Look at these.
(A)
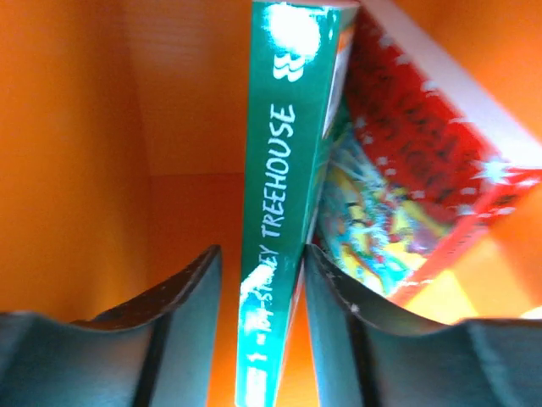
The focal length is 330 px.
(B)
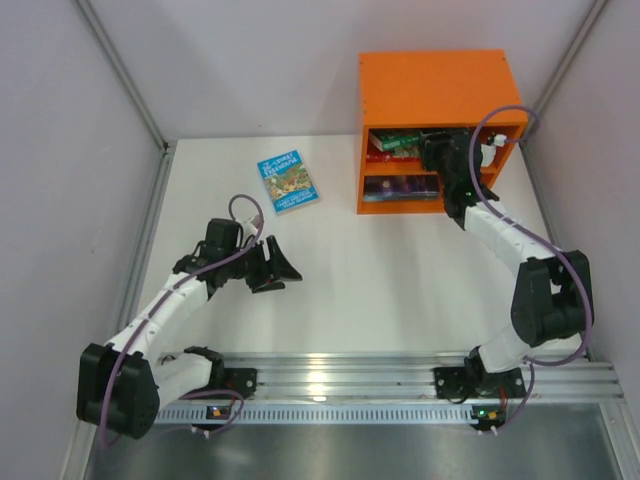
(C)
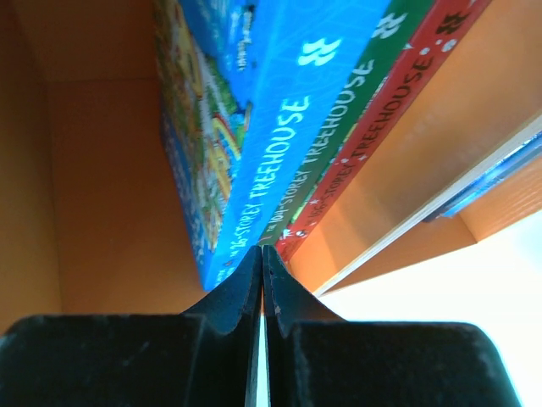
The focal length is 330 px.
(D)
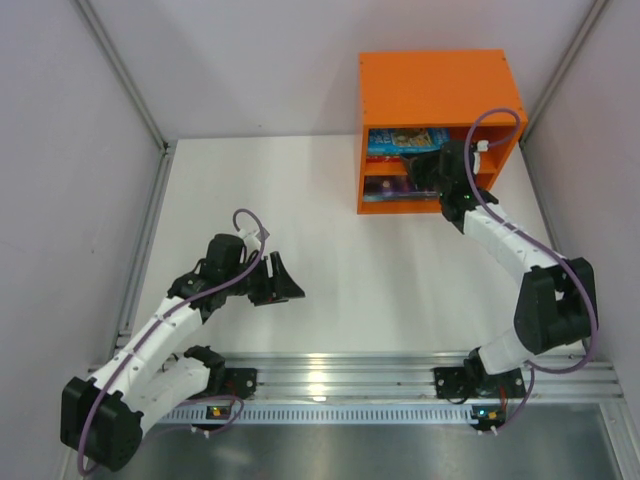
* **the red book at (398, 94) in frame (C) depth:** 104 millimetres.
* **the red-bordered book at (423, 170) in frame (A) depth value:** 127 millimetres.
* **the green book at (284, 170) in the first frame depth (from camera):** 106 millimetres.
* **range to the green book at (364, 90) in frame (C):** 97 millimetres.
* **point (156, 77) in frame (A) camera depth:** 248 millimetres.
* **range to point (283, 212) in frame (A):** 114 millimetres.
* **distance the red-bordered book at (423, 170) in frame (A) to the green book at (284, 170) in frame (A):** 59 millimetres.
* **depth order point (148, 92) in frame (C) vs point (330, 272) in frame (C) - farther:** Point (148, 92) in frame (C).
